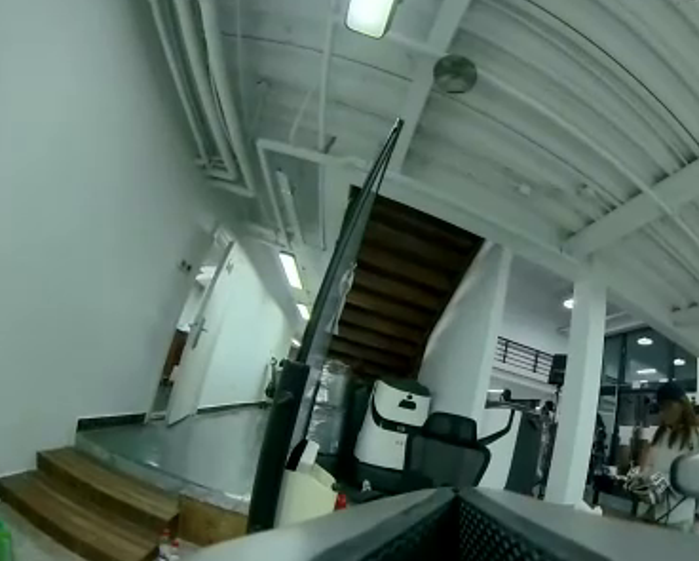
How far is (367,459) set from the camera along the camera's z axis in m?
2.178

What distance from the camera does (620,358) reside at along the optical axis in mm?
4834

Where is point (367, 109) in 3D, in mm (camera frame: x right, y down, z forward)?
(69, -1190, 1953)

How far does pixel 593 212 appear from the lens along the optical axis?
1.729 meters

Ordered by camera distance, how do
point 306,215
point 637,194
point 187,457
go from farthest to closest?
1. point 306,215
2. point 187,457
3. point 637,194

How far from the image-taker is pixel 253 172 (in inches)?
102.13

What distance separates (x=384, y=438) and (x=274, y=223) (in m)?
2.615

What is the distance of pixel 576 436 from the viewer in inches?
57.80

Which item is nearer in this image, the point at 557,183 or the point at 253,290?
the point at 557,183

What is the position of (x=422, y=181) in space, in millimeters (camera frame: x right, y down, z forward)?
(515, -759, 2123)

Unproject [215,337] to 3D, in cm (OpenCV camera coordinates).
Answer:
(-170.4, 65.5, 363.6)

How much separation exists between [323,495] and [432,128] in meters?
2.102

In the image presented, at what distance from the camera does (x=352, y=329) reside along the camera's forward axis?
3416 millimetres

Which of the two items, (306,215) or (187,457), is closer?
(187,457)

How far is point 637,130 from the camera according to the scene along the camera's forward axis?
1081 millimetres

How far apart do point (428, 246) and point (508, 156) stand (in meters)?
1.126

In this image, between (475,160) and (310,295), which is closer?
(475,160)

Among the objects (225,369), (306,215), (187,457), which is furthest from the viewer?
(225,369)

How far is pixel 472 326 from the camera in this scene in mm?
2288

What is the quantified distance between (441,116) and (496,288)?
4.371ft

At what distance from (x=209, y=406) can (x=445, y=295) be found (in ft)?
11.224

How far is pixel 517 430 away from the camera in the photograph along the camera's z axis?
190.0 cm

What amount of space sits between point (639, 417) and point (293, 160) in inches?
325.87
